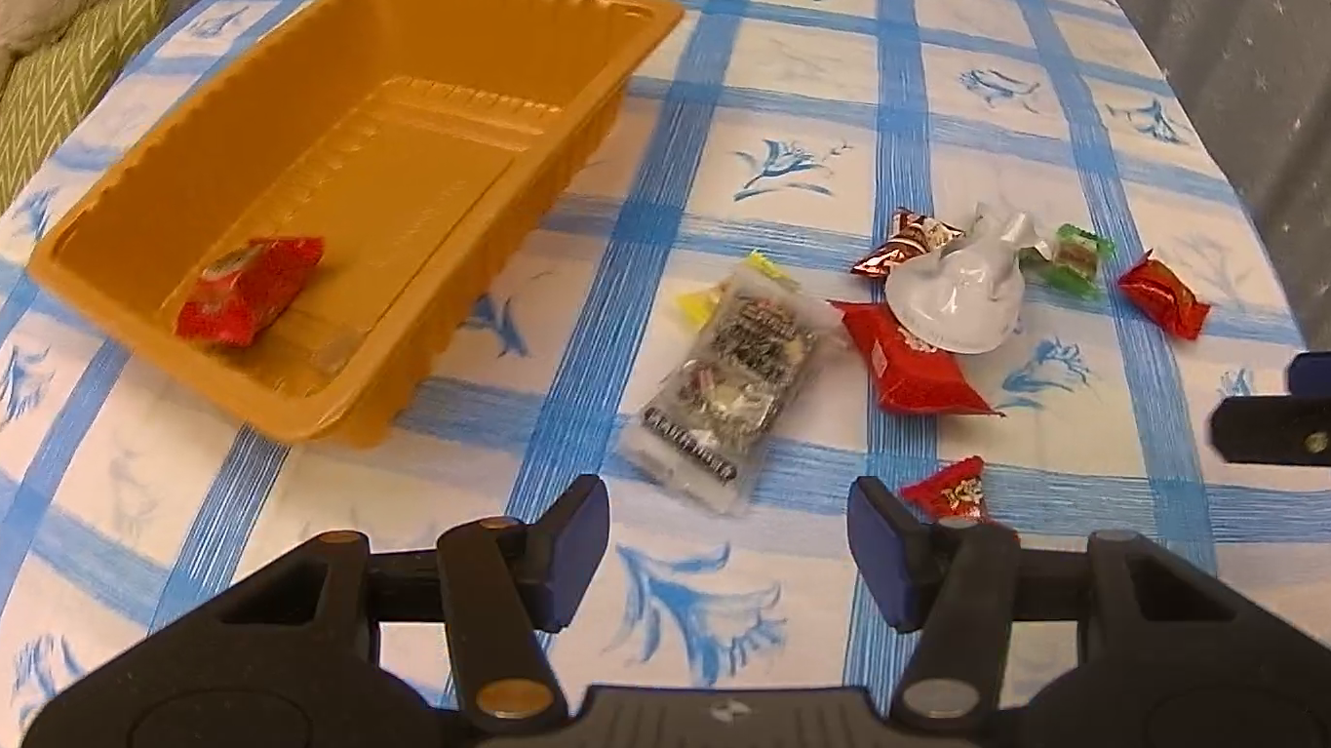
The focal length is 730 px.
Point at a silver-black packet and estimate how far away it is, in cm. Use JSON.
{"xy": [724, 378], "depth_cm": 24.0}
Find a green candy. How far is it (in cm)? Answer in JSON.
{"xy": [1075, 259], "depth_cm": 30.1}
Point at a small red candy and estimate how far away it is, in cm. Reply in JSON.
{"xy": [948, 489], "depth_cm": 22.6}
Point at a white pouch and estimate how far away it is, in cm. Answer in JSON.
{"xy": [961, 291], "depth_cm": 25.9}
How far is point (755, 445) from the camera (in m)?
0.23
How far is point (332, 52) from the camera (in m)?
0.35
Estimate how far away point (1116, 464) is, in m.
0.25
